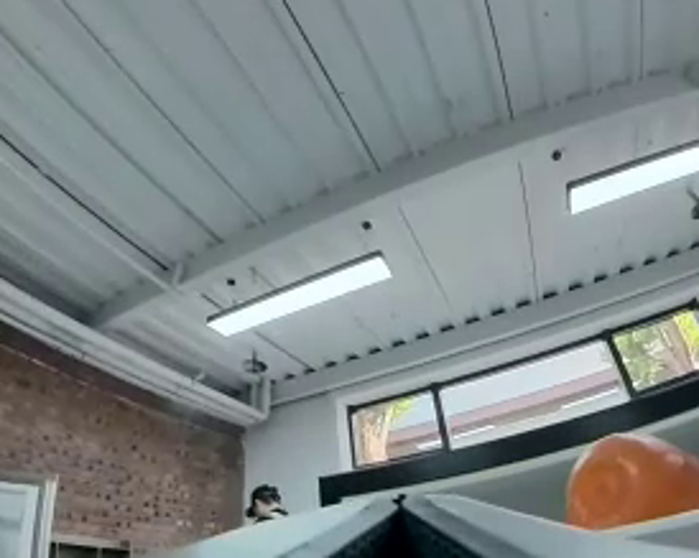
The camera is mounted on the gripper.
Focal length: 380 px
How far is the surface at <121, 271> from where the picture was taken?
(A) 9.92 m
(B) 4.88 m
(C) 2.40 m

(C) 2.40 m

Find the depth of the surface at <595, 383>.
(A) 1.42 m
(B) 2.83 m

(B) 2.83 m

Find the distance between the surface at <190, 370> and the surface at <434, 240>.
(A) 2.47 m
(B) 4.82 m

(A) 2.47 m

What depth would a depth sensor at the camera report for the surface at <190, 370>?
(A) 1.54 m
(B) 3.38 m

(B) 3.38 m

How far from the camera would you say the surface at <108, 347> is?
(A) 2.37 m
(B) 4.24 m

(A) 2.37 m

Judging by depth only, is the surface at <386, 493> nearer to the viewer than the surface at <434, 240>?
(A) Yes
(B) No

(A) Yes

